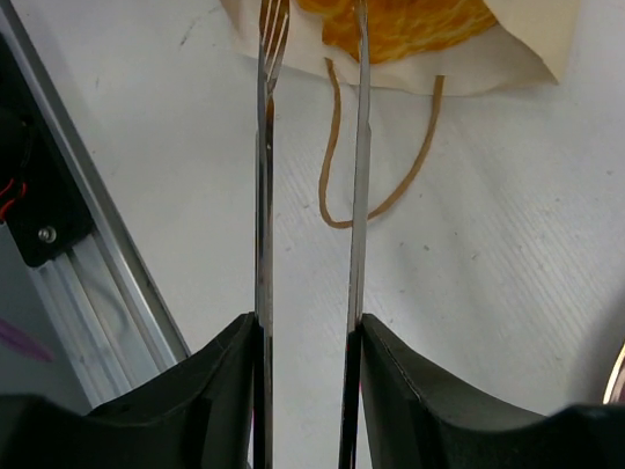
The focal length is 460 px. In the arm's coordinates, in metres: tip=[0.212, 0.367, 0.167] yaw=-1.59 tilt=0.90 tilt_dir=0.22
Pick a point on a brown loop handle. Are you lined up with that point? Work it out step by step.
Brown loop handle: pixel (340, 225)
Going straight down, the gripper lands at: (378, 281)
Error right in the image ≈ -0.026 m
Error up in the image ≈ 0.037 m
Image right, in the arm's axes = (cos(yaw), sin(yaw)) = (cos(-1.59), sin(-1.59)) = (-0.019, -1.000)
Image up, in the arm's axes = (-sin(yaw), cos(yaw)) = (1.000, -0.019)
Move = error right × image right + error up × image up = -0.026 × (-0.019, -1.000) + 0.037 × (1.000, -0.019) = (0.037, 0.025) m
New position = tip + move = (0.212, 0.367) + (0.037, 0.025) = (0.249, 0.392) m
Length of the move = √(0.037² + 0.025²) = 0.045 m
Lined up (within 0.02 m)? 0.045 ≥ 0.02, so no
